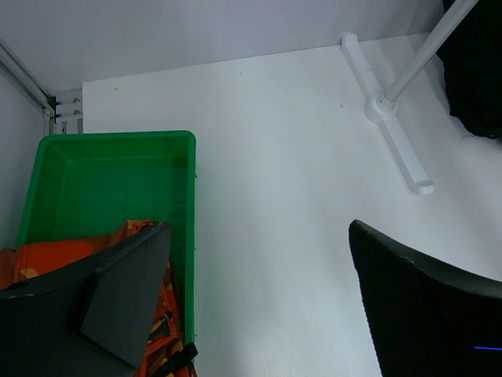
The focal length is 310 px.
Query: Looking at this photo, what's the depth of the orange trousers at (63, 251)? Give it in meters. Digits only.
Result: 0.413
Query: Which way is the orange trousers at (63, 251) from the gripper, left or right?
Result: left
